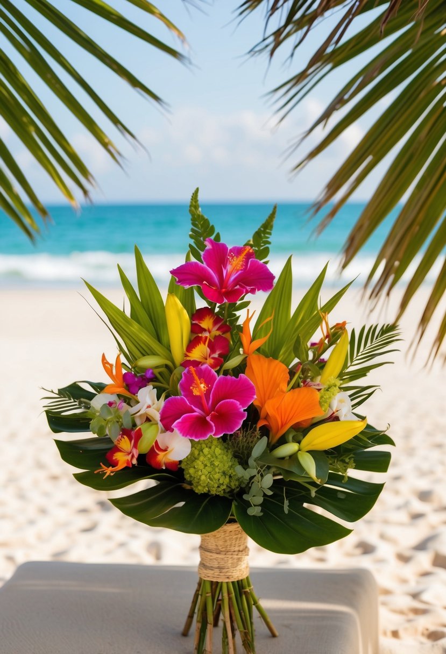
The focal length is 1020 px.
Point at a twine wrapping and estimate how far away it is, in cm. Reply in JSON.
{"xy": [224, 554], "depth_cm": 135.2}
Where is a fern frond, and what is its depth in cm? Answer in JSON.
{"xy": [199, 228], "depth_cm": 131.6}
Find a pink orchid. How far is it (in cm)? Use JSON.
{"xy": [225, 272], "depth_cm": 124.9}
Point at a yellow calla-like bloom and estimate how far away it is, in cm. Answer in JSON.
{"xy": [177, 327], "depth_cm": 124.6}
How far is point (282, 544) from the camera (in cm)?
118.2
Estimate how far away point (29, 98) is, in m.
1.622
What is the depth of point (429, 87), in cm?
159.6
